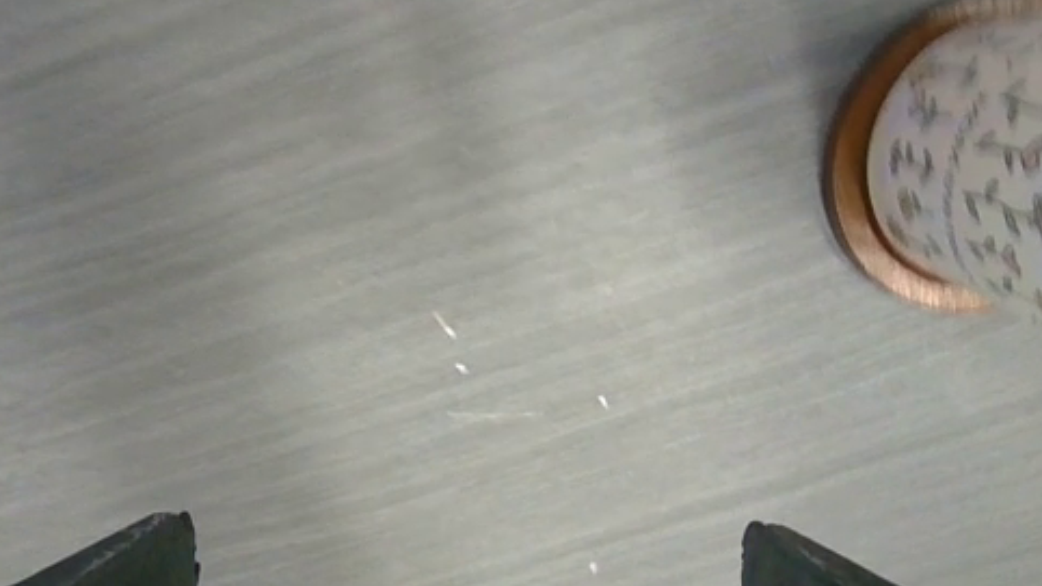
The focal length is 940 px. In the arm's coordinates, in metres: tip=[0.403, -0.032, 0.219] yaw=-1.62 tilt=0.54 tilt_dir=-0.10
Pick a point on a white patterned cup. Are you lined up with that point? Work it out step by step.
White patterned cup: pixel (1012, 104)
Going straight down, the gripper lands at: (457, 285)
Offset right in the picture: about 0.143 m
Offset up in the picture: about 0.064 m
Picture right, in the arm's axes = (cos(yaw), sin(yaw)) = (cos(-1.62), sin(-1.62)) = (-0.049, -0.999)
Picture up, in the arm's axes = (-sin(yaw), cos(yaw)) = (0.999, -0.049)
Move = offset right * picture right + offset up * picture up = 0.143 * (-0.049, -0.999) + 0.064 * (0.999, -0.049) = (0.057, -0.146) m
New position = tip + move = (0.403, -0.032) + (0.057, -0.146) = (0.460, -0.178) m
Length of the move = sqrt(0.057^2 + (-0.146)^2) = 0.157 m
Lined up (within 0.02 m)? 0.157 >= 0.02, so no
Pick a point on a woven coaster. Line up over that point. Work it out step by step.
Woven coaster: pixel (982, 1)
Going straight down, the gripper lands at: (457, 285)
Offset right in the picture: about 0.172 m
Offset up in the picture: about 0.097 m
Picture right, in the arm's axes = (cos(yaw), sin(yaw)) = (cos(-1.62), sin(-1.62)) = (-0.049, -0.999)
Picture up, in the arm's axes = (-sin(yaw), cos(yaw)) = (0.999, -0.049)
Move = offset right * picture right + offset up * picture up = 0.172 * (-0.049, -0.999) + 0.097 * (0.999, -0.049) = (0.088, -0.177) m
New position = tip + move = (0.403, -0.032) + (0.088, -0.177) = (0.491, -0.209) m
Length of the move = sqrt(0.088^2 + (-0.177)^2) = 0.198 m
Lined up before moving (within 0.02 m)? 0.198 >= 0.02, so no
